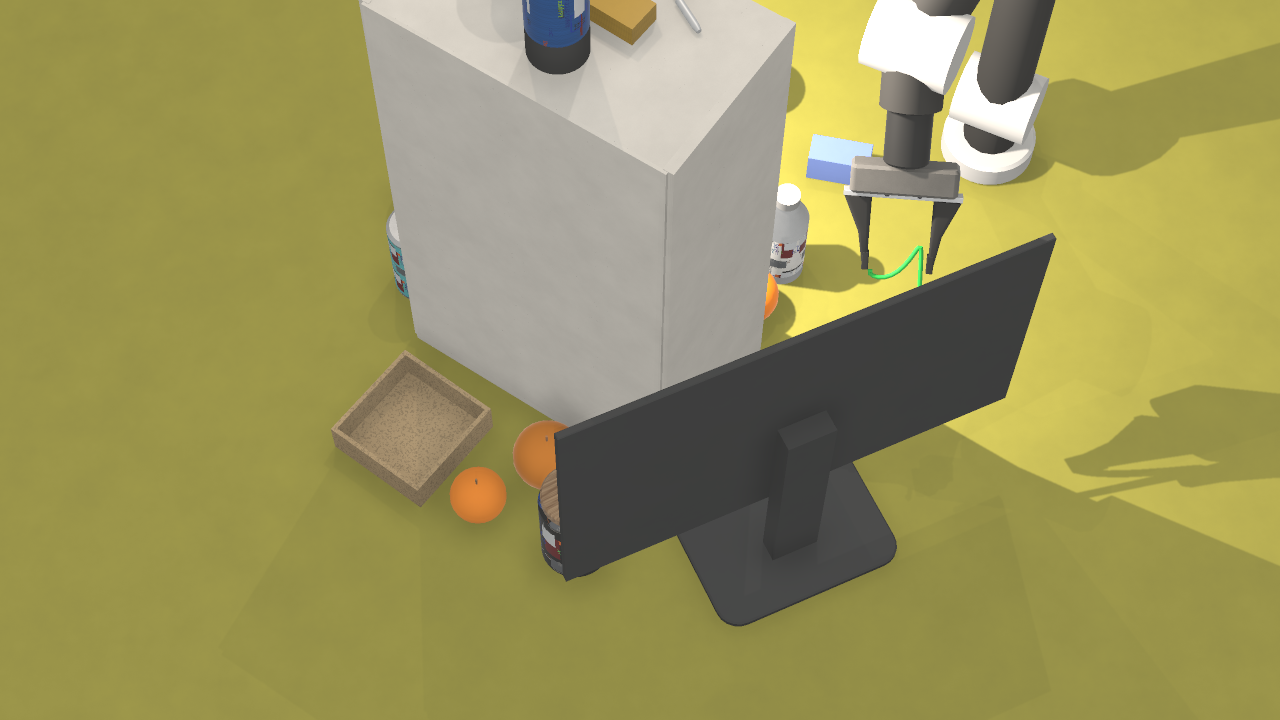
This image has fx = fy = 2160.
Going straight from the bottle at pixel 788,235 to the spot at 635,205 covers 1.8ft.
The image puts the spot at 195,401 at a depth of 8.2ft.
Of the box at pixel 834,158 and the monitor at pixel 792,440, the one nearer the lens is the monitor.
